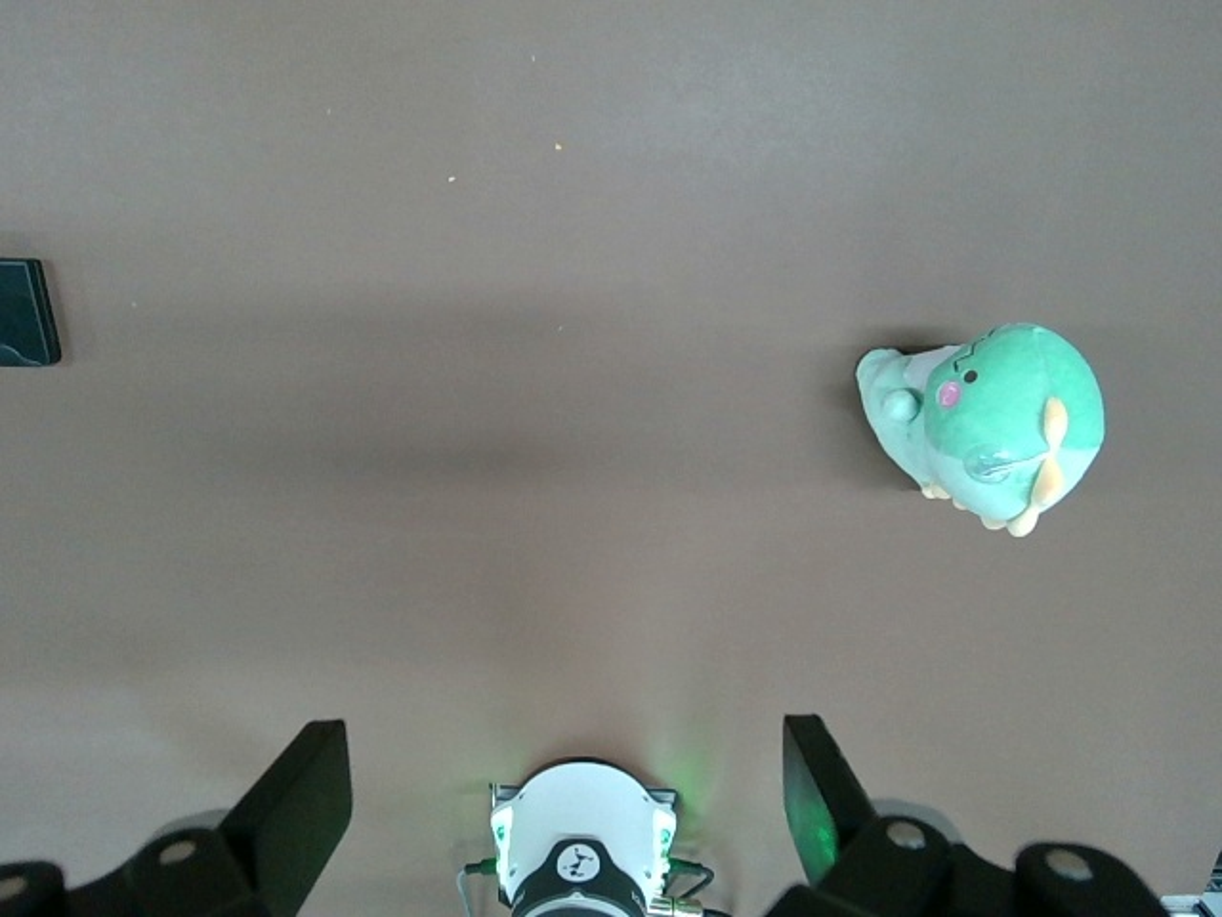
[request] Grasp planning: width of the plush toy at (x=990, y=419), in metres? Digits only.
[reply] 0.154
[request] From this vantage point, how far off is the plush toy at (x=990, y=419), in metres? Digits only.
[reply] 0.439
